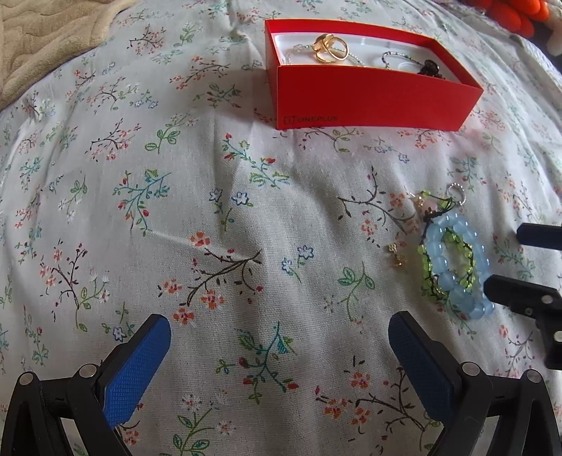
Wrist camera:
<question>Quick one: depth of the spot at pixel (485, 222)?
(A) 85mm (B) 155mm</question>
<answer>(B)</answer>
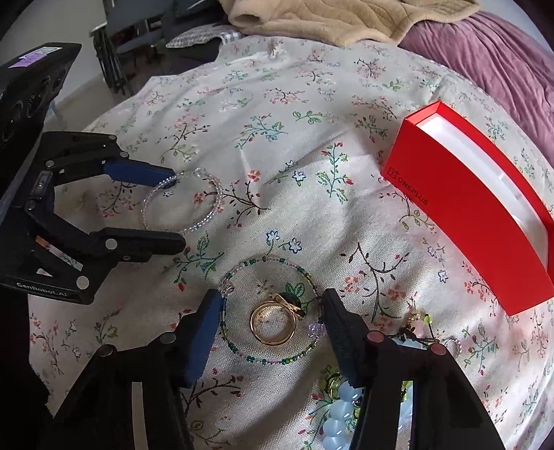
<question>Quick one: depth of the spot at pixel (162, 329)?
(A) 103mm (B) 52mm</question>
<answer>(A)</answer>
